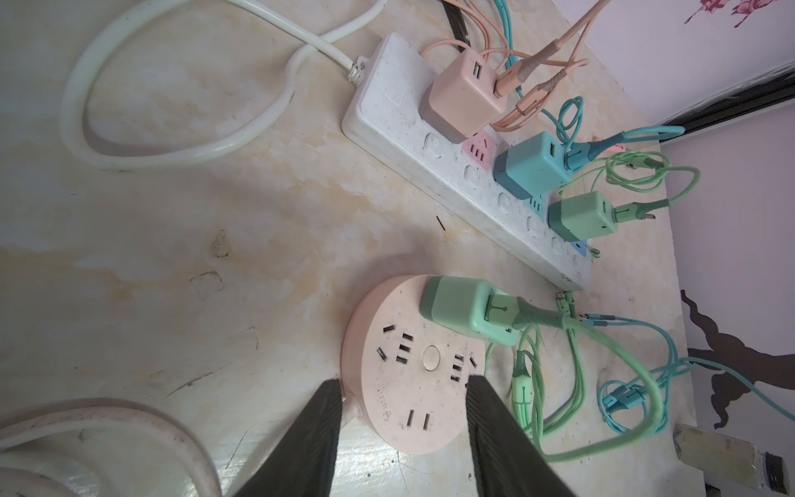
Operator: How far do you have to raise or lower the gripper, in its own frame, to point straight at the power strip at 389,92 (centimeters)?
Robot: Up: 8.5 centimeters.
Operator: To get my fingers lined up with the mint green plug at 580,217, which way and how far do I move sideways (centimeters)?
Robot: Right: 16.4 centimeters.
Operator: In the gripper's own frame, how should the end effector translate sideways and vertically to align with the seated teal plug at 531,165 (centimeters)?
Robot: Right: 10.0 centimeters; up: 3.9 centimeters.
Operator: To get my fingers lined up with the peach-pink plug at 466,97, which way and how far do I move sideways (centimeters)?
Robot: Right: 4.2 centimeters.
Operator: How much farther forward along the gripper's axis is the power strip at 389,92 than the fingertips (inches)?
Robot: About 5.8 inches.
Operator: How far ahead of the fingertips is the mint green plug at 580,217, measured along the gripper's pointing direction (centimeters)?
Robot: About 17.1 centimeters.
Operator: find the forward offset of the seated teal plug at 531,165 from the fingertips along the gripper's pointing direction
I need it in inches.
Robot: About 5.9 inches.
